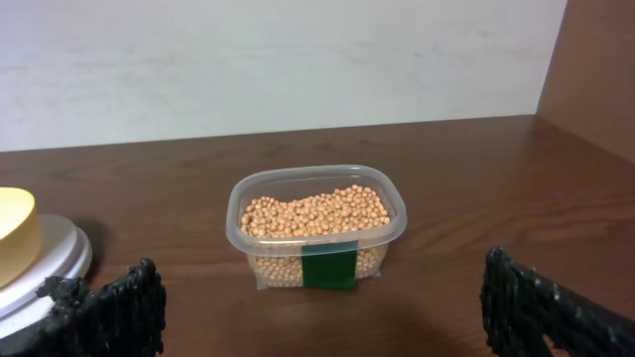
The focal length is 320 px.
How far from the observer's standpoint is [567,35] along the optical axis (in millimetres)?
588

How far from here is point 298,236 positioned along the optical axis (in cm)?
26.2

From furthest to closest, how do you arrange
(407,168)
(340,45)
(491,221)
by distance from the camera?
(340,45), (407,168), (491,221)

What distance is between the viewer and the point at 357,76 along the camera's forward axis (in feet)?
1.924

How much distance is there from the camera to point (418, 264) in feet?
1.070

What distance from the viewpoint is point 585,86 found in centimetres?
55.9

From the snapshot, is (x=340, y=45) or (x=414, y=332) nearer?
(x=414, y=332)

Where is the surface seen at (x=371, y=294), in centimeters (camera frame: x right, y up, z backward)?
(5.3, -10.8, -29.7)

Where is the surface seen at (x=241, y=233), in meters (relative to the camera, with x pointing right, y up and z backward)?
(-0.060, -0.046, -0.264)

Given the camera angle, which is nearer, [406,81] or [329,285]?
[329,285]

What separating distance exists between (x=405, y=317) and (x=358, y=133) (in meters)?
0.388

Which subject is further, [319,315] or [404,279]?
[404,279]

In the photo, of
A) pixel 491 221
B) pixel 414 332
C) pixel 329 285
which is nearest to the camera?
pixel 414 332

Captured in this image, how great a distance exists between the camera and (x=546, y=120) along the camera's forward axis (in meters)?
0.640

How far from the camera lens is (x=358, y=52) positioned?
56.6cm

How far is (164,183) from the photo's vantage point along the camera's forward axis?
18.47 inches

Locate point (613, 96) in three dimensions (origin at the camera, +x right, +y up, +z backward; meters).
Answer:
(0.482, 0.130, -0.514)

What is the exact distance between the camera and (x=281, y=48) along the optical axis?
21.41 inches

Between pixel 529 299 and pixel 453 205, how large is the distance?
35.6 centimetres

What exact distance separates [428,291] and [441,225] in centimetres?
10.2

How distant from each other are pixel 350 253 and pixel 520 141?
46.6cm

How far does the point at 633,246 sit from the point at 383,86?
415 millimetres

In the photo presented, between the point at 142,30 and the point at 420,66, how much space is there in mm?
476
